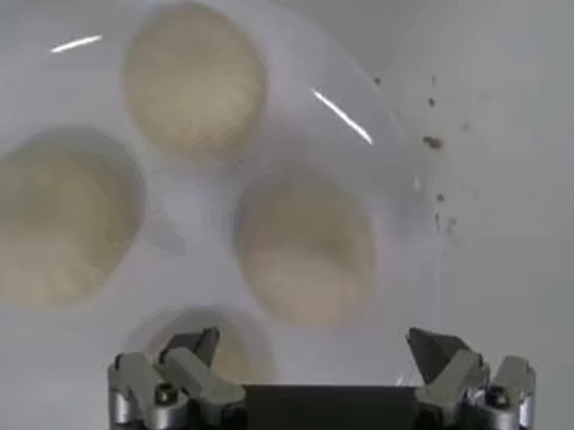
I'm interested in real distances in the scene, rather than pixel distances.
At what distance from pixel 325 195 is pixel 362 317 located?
0.079 meters

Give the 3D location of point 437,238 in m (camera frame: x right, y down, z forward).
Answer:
(0.099, 0.016, 0.329)

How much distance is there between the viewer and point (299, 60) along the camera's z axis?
31.0 cm

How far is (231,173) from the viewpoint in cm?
29.8

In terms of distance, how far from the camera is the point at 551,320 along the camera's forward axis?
346mm

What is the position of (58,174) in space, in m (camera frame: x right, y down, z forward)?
(-0.124, -0.022, 0.271)

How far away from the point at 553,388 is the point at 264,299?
0.705 feet

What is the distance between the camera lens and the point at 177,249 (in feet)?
0.935

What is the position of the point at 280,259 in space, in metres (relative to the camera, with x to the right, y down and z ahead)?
(-0.004, 0.027, 0.300)

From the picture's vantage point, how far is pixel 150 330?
0.276 metres

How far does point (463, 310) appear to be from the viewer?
1.082 feet

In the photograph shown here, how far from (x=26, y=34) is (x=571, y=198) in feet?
1.211

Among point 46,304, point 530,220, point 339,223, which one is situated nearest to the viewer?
point 46,304

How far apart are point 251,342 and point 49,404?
11.0cm

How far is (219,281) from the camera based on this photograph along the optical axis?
0.949ft

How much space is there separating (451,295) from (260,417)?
0.214 metres

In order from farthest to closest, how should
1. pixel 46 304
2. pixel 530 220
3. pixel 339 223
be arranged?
pixel 530 220 > pixel 339 223 > pixel 46 304

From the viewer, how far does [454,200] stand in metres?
0.337

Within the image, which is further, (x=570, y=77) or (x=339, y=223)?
(x=570, y=77)

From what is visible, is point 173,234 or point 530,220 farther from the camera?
point 530,220

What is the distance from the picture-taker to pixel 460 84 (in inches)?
13.70

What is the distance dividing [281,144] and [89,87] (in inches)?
4.47

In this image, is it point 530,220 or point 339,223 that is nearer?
point 339,223
